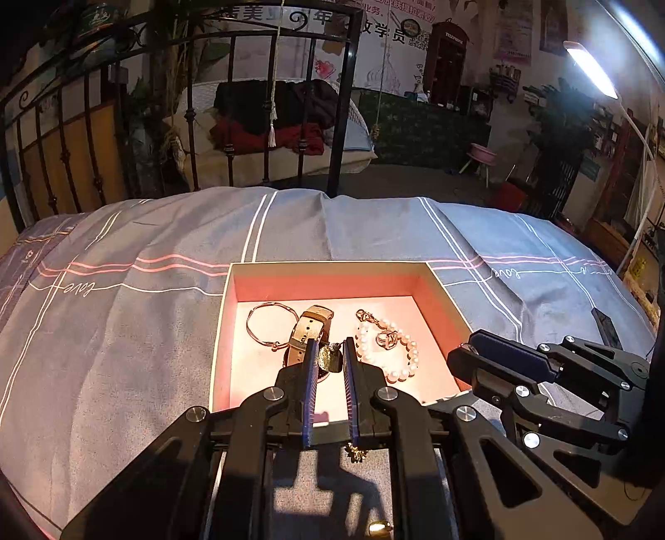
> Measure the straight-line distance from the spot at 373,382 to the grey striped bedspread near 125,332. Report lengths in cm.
23.8 centimeters
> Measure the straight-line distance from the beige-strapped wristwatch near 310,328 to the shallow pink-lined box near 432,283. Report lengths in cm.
14.4 centimeters
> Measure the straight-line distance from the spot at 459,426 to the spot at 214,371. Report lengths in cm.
13.4 centimeters
